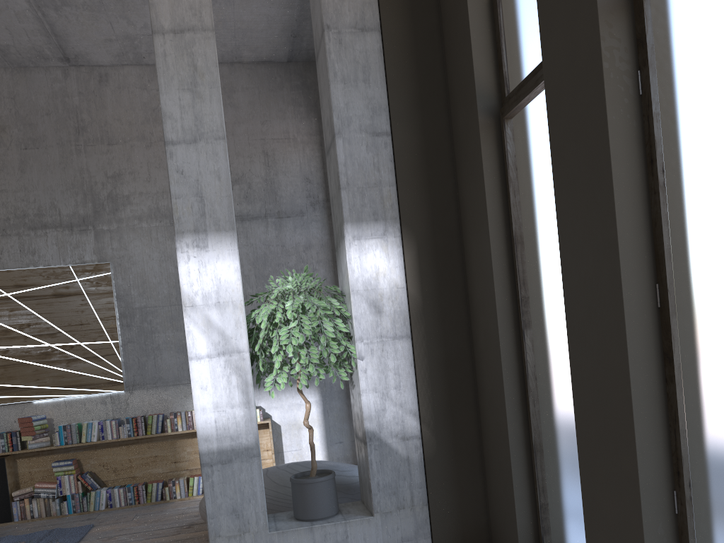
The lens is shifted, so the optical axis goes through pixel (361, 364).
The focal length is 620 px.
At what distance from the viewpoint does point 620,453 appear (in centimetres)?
281

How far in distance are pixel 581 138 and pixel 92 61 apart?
641cm

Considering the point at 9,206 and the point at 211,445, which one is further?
the point at 9,206

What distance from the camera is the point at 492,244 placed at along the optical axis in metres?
4.00

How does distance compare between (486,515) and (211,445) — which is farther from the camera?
(486,515)

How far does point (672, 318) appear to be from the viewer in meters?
2.64

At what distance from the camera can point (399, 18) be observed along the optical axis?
4.38 metres

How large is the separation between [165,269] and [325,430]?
275 cm

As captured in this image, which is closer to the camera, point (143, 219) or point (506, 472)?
point (506, 472)

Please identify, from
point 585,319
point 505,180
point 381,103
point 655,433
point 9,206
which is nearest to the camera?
point 655,433

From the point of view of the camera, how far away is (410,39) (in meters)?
4.40

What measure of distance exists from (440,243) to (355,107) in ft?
3.67

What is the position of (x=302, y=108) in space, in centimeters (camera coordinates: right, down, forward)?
(-73, -316, 765)

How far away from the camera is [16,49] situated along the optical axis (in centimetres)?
667

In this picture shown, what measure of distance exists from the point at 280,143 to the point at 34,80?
112 inches

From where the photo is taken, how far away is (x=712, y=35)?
2.29 metres

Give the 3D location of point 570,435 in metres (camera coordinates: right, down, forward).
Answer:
(1.23, 0.42, 3.65)

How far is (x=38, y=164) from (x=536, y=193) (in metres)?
5.98

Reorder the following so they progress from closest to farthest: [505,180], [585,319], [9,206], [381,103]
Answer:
[585,319]
[505,180]
[381,103]
[9,206]

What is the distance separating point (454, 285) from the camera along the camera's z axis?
177 inches

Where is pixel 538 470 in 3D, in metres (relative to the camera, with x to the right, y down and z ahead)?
(1.14, 0.68, 4.01)

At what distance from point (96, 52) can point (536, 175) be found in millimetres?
5644

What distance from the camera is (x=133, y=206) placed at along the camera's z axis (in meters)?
7.32
